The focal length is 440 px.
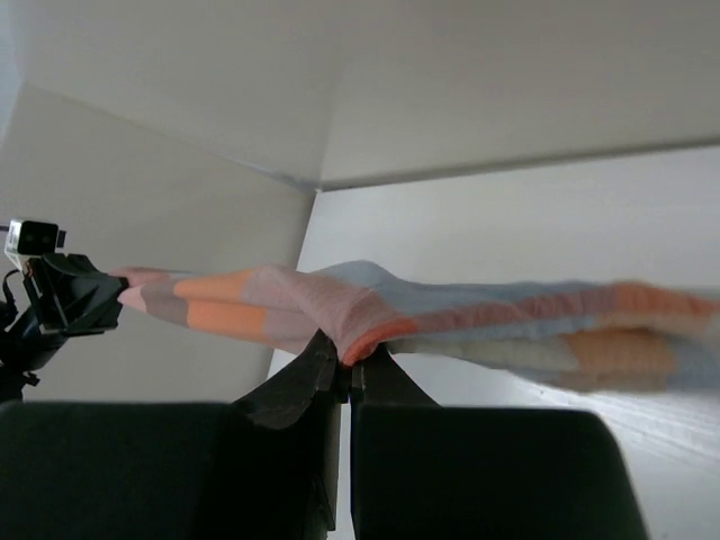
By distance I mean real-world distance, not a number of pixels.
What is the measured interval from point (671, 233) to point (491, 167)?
0.833 ft

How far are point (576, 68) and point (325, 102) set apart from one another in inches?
11.43

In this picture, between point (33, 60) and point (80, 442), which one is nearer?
point (80, 442)

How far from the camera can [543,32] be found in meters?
0.322

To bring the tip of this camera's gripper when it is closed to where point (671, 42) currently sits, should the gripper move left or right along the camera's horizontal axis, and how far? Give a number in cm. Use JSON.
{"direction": "right", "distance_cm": 21.4}

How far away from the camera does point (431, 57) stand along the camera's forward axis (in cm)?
38.9

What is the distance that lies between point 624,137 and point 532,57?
0.535 ft

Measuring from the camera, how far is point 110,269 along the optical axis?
78.6cm

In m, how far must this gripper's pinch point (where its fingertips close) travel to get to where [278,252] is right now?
0.857

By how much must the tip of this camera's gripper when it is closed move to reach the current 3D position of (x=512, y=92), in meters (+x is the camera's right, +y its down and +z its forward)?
(0.140, -0.183, 0.265)

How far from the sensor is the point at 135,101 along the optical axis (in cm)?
69.1

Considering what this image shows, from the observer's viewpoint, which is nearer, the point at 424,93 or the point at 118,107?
the point at 424,93

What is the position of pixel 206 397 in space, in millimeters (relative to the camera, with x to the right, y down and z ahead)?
(-338, 270, 907)

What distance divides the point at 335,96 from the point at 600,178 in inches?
12.44

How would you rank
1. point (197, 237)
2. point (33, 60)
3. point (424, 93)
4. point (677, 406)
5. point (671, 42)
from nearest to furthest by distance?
point (671, 42), point (677, 406), point (424, 93), point (33, 60), point (197, 237)

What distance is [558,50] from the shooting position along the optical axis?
0.339 m

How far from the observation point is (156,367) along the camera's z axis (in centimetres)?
84.7

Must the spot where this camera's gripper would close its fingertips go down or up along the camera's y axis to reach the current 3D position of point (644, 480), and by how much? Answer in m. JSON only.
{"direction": "down", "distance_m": 0.165}

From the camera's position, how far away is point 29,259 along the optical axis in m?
0.488

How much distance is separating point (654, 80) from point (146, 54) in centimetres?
52.6

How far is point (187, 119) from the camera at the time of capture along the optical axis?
2.364 ft

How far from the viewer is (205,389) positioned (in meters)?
0.906

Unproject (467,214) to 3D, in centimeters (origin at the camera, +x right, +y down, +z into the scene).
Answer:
(14.0, -7.5, 63.5)

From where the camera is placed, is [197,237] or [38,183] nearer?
[38,183]

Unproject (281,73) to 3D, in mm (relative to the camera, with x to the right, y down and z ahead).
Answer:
(-97, -213, 485)

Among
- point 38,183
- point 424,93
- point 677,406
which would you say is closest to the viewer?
point 677,406

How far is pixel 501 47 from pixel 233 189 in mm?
681
